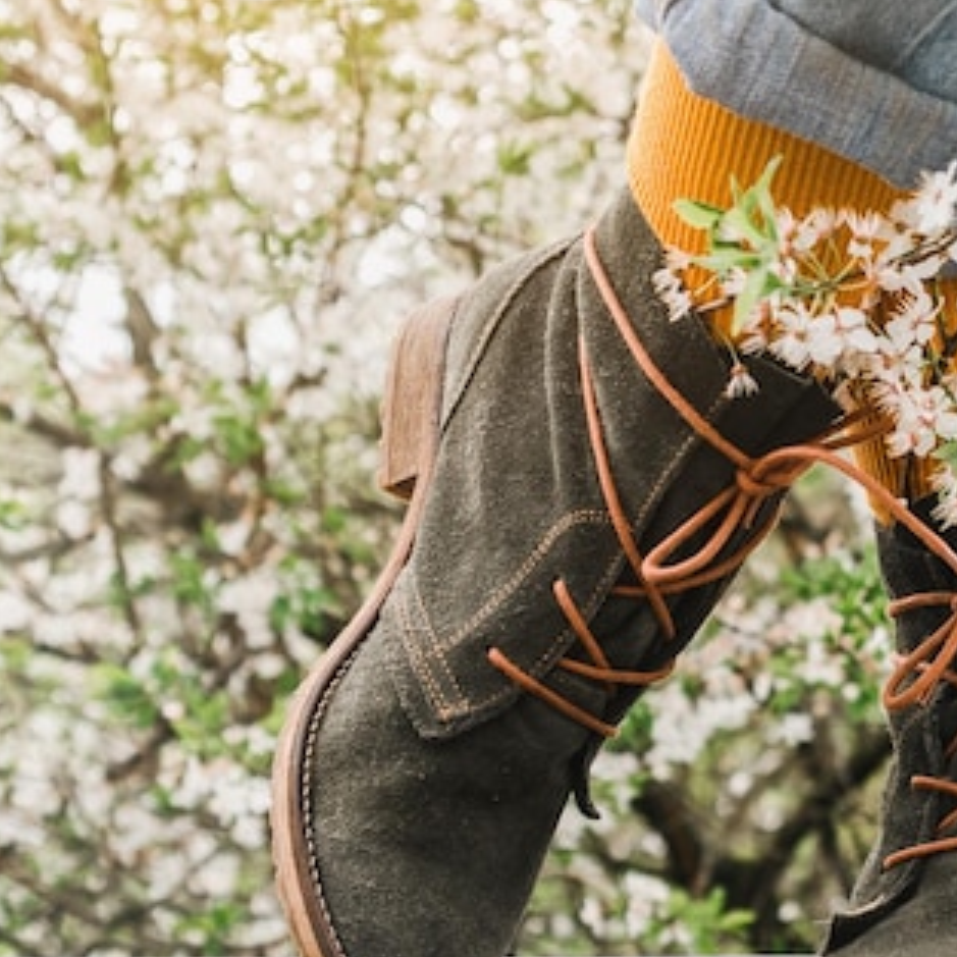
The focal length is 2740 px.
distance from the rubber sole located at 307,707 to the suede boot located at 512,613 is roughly eight centimetres
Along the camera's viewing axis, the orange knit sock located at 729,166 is eighty-five centimetres out.
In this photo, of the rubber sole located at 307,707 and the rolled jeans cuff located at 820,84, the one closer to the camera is the rolled jeans cuff.
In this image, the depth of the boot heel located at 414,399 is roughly one hundred centimetres.
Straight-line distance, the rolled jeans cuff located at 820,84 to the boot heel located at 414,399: twenty-six centimetres.
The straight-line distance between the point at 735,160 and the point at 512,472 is fourteen centimetres.
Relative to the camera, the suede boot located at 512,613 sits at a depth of ninety centimetres.
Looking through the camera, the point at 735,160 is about eighty-five centimetres away.
